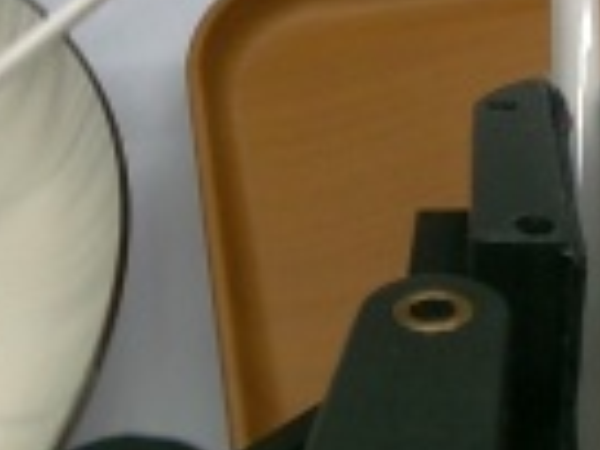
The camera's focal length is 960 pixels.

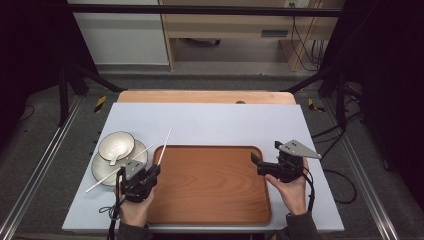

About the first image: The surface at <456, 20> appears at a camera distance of 23.5 centimetres.
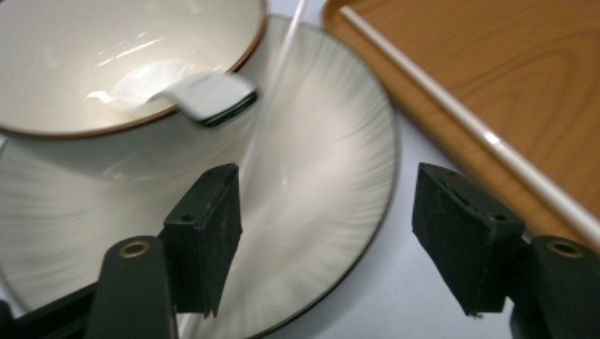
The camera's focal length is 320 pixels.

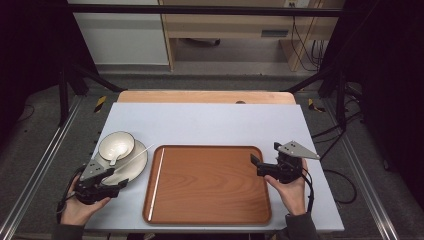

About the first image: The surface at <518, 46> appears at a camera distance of 23.0 centimetres.
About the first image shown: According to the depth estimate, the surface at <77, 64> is 19.5 centimetres from the camera.
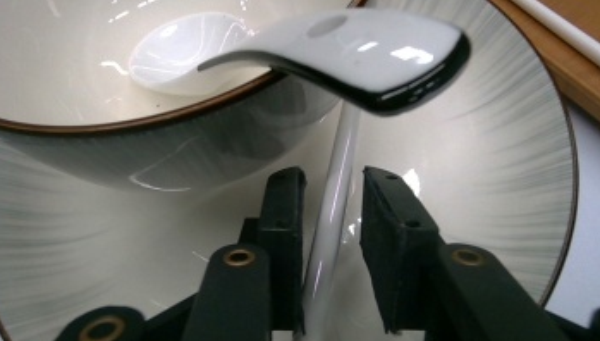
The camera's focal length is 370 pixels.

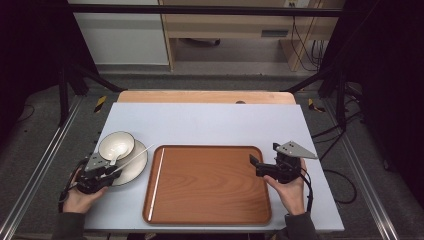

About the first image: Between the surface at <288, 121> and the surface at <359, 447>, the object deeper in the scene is the surface at <288, 121>.
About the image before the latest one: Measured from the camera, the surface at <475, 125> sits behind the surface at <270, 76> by 6.5 centimetres.
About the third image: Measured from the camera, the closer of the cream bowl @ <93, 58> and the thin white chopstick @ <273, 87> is the cream bowl.
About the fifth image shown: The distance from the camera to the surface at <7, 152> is 12.0 centimetres.
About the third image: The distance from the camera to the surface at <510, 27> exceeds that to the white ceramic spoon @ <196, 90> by 13.3 centimetres.
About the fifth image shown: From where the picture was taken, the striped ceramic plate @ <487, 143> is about 12.5 centimetres away.
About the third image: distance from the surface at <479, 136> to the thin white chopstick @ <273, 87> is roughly 11.6 centimetres
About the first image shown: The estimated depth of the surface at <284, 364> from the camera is 18.9 centimetres.
